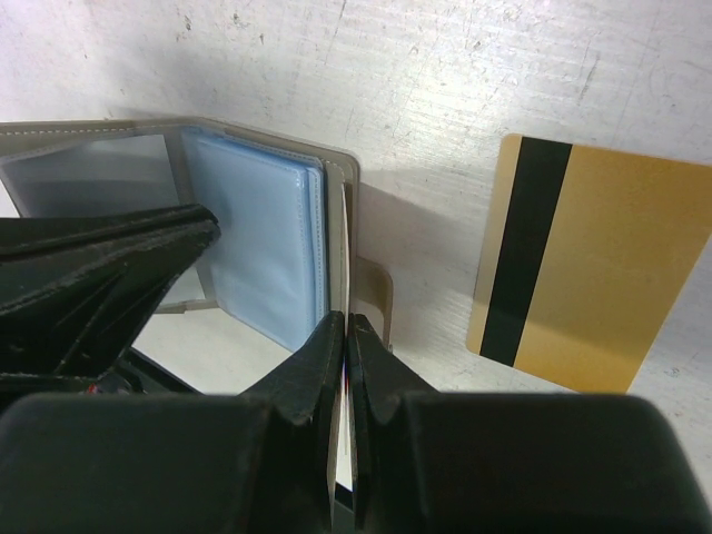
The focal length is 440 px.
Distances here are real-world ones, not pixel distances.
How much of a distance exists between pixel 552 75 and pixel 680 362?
0.09 metres

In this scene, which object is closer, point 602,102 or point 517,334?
point 602,102

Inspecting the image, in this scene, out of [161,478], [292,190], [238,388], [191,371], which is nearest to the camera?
[161,478]

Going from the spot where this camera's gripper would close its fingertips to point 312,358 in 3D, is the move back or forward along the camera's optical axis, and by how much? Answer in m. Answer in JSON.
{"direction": "back", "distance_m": 0.051}

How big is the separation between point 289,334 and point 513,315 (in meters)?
0.10

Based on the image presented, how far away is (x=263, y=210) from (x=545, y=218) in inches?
3.99

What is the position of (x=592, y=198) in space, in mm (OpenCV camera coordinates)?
(63, -18, 115)

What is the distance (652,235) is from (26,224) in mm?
192

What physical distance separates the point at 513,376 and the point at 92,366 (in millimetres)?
165

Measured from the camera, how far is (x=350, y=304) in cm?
18.6

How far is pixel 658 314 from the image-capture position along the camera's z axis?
0.401 feet

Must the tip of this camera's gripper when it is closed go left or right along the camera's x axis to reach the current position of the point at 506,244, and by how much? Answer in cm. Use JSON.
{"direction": "right", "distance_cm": 5.0}

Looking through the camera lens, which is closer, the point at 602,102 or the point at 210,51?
the point at 602,102

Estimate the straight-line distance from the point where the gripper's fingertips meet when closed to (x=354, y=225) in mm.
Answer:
36

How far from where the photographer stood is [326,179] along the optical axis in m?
0.15

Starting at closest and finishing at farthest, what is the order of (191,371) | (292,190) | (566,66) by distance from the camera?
1. (566,66)
2. (292,190)
3. (191,371)

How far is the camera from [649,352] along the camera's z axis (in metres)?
0.13

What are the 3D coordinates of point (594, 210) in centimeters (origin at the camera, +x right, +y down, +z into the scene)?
(6.5, -1.5, 11.7)

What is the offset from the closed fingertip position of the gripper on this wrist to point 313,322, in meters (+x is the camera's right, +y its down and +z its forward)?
(-0.015, 0.006, 0.044)

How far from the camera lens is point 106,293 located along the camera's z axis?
0.16 meters

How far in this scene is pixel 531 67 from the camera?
0.11m

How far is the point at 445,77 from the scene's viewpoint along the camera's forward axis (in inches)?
4.68

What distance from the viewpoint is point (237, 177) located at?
0.554ft

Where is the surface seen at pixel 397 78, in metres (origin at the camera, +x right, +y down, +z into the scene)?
(0.013, -0.054, 0.126)

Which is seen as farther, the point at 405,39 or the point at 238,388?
the point at 238,388

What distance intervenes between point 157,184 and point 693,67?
0.18 metres

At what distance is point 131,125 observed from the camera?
176 millimetres
